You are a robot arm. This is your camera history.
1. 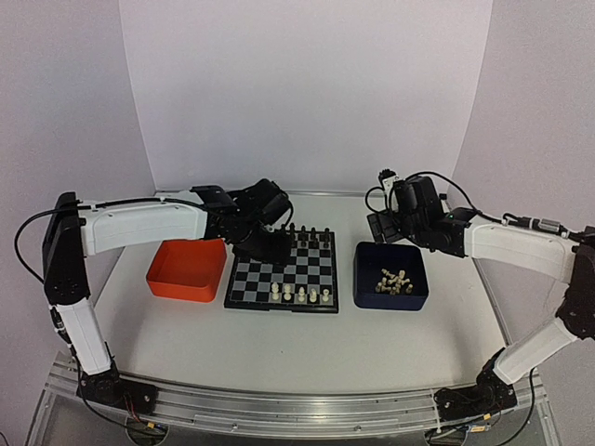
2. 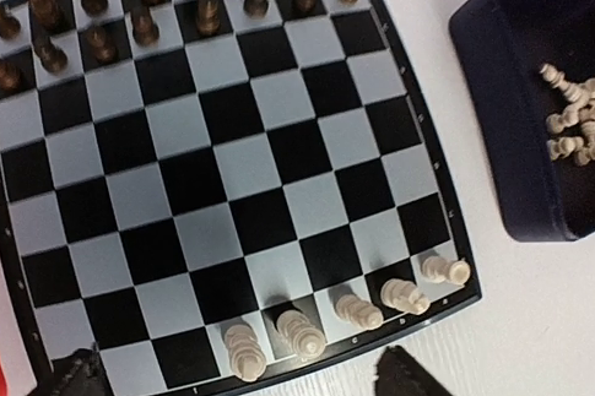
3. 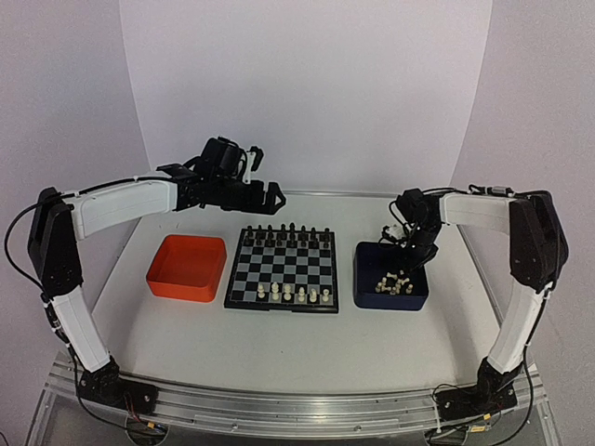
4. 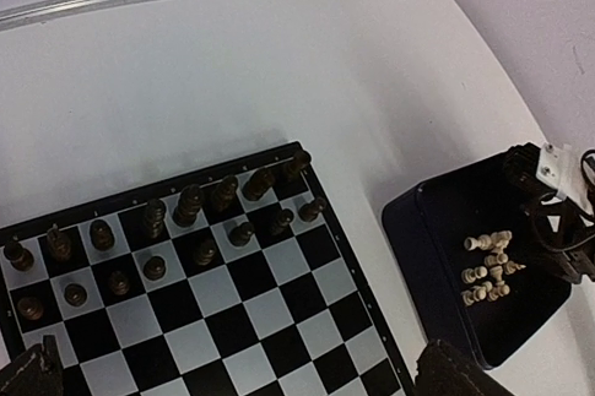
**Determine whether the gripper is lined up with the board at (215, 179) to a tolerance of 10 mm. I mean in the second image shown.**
no

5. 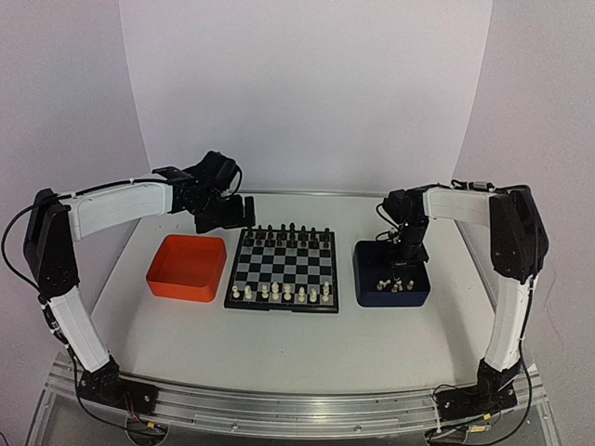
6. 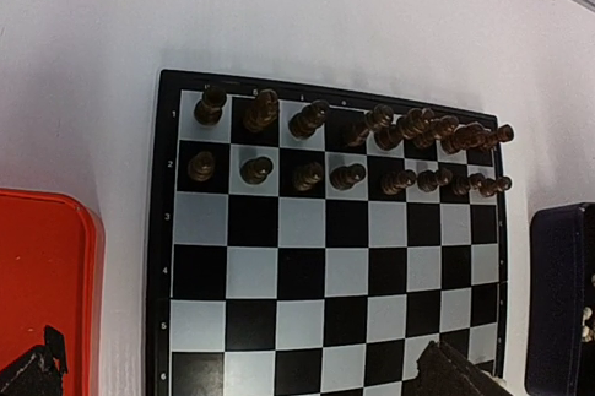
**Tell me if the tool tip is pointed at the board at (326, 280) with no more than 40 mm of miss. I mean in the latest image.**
no

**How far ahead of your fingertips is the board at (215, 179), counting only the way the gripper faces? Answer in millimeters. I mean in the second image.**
roughly 143 mm

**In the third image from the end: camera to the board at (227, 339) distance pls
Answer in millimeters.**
roughly 283 mm

